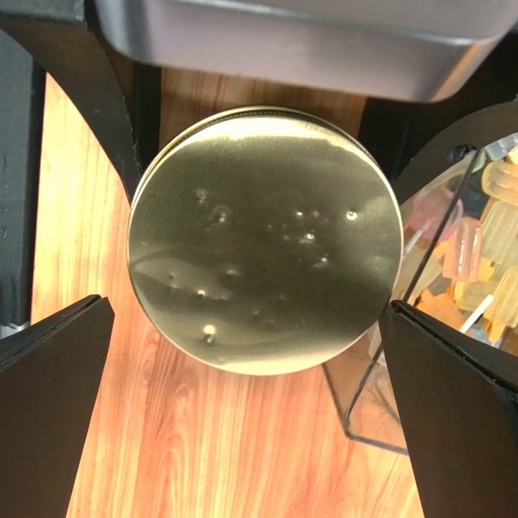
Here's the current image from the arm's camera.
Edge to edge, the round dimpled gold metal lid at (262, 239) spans 80mm.
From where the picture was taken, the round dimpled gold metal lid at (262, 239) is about 134mm away.
